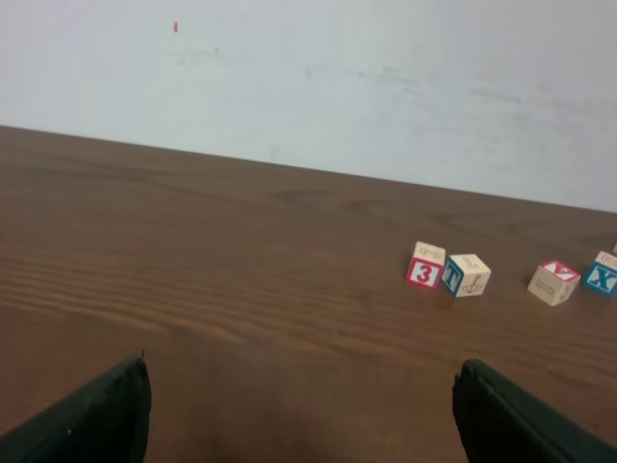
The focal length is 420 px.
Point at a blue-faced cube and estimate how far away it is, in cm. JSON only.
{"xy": [611, 268], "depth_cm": 41.6}
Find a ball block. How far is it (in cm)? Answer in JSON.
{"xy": [427, 261], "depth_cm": 39.0}
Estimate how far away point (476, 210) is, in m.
0.56
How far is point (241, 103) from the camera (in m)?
0.56
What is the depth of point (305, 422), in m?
0.27
